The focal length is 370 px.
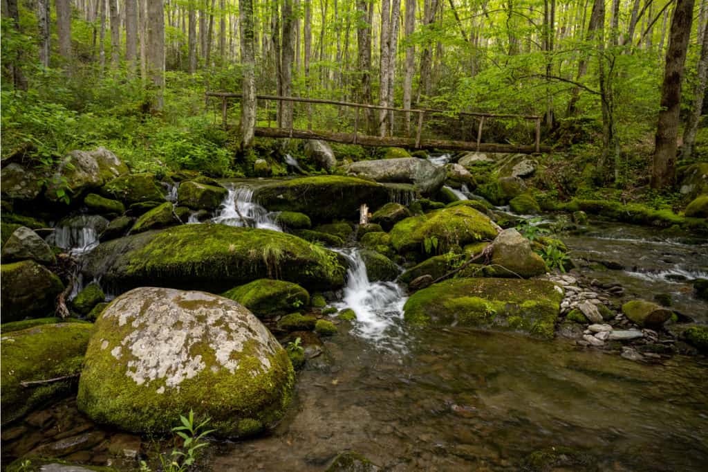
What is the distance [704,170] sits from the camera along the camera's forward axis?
33.4 ft

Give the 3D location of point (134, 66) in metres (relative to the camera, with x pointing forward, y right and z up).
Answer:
(14.38, -8.56, 6.62)

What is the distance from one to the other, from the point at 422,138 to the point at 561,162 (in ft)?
18.5

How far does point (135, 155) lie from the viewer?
9008mm

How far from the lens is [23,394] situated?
307 cm

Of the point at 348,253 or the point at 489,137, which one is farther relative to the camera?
the point at 489,137

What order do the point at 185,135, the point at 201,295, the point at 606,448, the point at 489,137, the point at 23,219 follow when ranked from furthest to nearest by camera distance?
the point at 489,137 > the point at 185,135 > the point at 23,219 > the point at 201,295 > the point at 606,448

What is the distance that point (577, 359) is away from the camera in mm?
4402

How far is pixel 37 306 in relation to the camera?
183 inches

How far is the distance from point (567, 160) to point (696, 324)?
1103 cm

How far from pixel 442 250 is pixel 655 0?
31.4m

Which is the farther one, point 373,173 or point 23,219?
point 373,173

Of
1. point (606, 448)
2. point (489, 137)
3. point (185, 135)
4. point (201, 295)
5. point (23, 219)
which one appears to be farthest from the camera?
point (489, 137)

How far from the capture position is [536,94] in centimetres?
1362

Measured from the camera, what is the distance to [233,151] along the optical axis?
456 inches

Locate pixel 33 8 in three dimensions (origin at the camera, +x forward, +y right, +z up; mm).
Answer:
(17250, -15004, 10634)

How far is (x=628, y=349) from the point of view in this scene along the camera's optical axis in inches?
181

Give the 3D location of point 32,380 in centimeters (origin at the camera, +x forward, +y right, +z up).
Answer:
(315, -275, -124)

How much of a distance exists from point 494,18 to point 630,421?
2462 cm

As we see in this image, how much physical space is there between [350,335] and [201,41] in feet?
88.0

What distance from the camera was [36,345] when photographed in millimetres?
3402

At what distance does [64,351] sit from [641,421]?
17.6 ft

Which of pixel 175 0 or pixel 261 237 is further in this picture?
pixel 175 0
